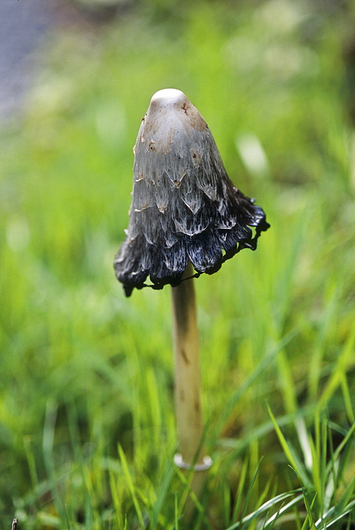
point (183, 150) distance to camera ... 0.253 m
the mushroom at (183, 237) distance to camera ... 0.262 m
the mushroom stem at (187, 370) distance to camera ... 0.293 m
